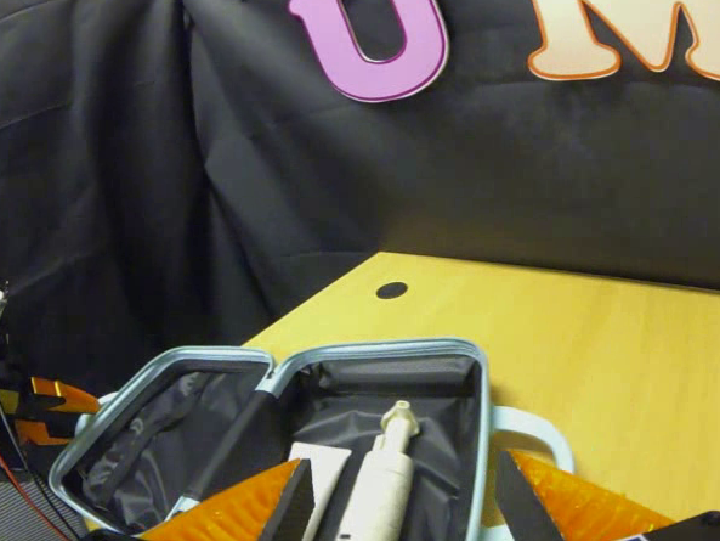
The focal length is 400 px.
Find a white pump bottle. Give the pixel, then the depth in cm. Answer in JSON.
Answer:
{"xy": [374, 502], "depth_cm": 27.0}

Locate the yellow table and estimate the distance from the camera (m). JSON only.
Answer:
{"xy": [689, 383], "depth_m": 0.315}

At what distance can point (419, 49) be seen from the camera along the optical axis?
21.87 inches

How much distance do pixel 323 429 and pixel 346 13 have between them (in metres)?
0.79

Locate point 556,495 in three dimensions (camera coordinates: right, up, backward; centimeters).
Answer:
(5.8, -7.7, -9.0)

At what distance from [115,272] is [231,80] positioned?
65.6 centimetres

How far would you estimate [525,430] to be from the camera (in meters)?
0.30

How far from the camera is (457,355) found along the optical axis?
409mm

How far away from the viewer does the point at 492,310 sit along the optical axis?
58.1cm

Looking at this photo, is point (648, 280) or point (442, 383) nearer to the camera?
point (442, 383)

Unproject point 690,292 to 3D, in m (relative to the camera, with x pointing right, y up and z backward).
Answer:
(0.519, -0.029, -0.460)

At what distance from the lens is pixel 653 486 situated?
0.23 meters

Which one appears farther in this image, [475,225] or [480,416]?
[475,225]

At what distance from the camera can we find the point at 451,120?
59.9cm

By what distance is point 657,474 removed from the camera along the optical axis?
0.771ft

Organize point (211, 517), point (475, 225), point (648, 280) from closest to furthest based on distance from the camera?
point (211, 517) → point (648, 280) → point (475, 225)

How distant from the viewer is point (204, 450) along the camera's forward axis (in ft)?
1.15

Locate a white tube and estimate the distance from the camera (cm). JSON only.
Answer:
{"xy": [322, 467], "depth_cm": 35.3}

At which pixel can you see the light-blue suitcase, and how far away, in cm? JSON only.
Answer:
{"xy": [375, 348], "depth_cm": 44.0}

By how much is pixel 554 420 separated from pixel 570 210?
375mm

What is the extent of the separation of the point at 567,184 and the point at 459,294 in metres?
0.28
